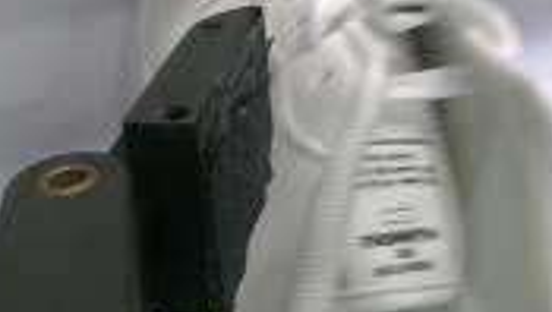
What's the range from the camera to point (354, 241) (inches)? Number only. 7.2
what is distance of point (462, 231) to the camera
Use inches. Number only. 7.6
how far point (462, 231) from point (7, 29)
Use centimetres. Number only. 17.3
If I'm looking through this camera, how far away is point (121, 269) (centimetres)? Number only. 6.4
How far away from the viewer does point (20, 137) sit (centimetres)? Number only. 23.5
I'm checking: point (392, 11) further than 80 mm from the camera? yes
